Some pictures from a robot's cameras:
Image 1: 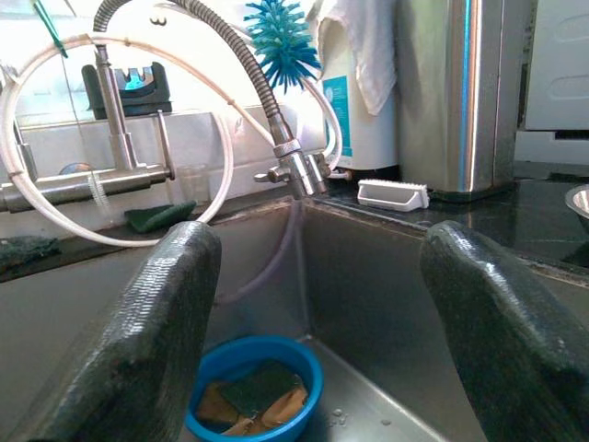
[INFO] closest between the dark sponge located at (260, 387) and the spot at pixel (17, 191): The spot at pixel (17, 191)
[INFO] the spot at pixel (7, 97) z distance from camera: 33.6 cm
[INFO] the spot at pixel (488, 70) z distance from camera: 37.2 cm
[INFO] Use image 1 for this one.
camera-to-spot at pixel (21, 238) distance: 36.8 cm
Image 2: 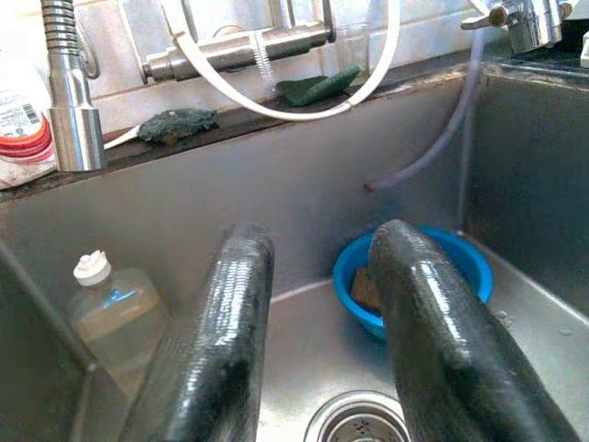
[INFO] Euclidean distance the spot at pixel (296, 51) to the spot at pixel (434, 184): 23.1 cm
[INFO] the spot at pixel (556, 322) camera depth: 37.1 cm
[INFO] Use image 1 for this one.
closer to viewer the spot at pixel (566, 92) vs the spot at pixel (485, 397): The spot at pixel (485, 397)
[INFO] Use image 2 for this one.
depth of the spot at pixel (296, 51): 35.7 cm
